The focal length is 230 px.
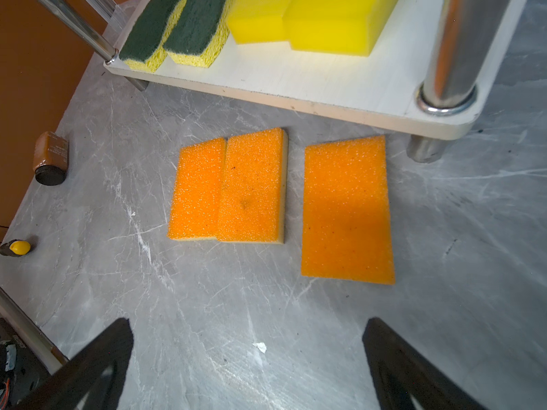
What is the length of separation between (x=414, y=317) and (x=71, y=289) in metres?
0.440

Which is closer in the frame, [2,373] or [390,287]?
[390,287]

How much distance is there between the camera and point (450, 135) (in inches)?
6.14

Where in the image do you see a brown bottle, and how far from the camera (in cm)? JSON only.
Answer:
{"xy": [50, 156], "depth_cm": 40.7}

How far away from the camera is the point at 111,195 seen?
1.161 ft

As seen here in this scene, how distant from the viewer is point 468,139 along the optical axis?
0.666 feet

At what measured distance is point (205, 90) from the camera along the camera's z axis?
26.0 cm

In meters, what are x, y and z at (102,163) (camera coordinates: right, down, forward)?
(-0.316, -0.071, 0.390)

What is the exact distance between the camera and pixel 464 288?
17.8 cm

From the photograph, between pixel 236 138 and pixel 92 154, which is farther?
pixel 92 154

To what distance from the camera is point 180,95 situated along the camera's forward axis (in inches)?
14.23

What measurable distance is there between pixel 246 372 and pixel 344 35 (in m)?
0.272

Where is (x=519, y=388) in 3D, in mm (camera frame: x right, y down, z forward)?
(145, 103, 157)

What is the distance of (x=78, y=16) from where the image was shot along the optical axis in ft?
0.979

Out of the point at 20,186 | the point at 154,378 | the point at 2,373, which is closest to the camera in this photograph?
the point at 154,378

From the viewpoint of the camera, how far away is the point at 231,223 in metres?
0.239

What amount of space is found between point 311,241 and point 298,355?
3.54 inches

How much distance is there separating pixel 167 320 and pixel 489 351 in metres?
0.275
